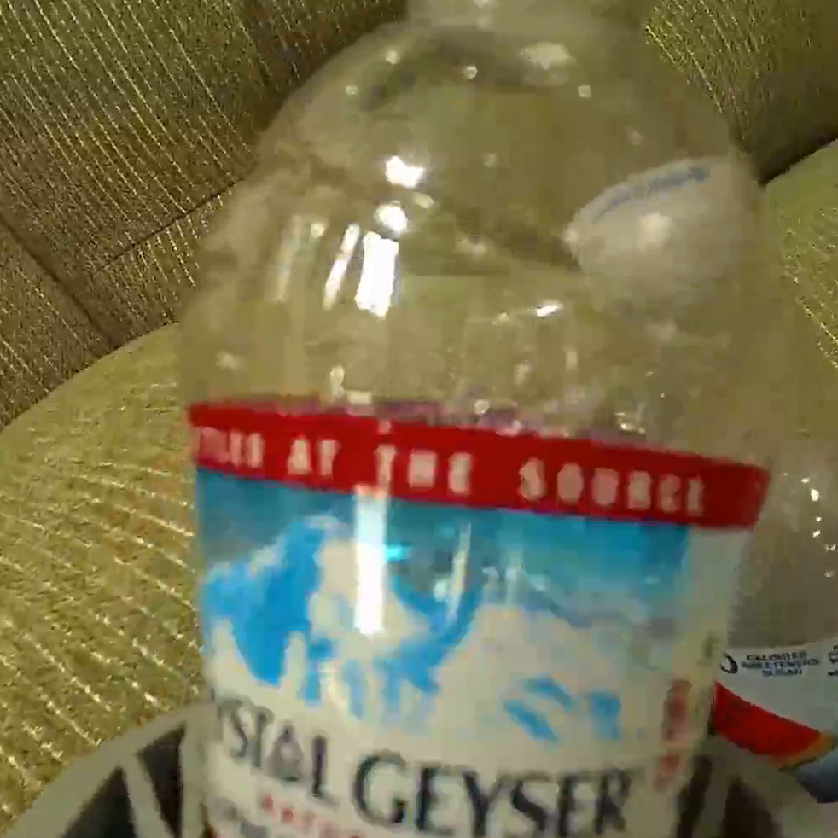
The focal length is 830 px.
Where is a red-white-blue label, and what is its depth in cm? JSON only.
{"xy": [460, 631], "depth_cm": 6.9}
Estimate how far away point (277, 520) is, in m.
0.073
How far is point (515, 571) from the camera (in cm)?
6.8
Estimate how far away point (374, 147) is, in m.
0.088
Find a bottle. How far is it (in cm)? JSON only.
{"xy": [445, 184], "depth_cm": 8.4}
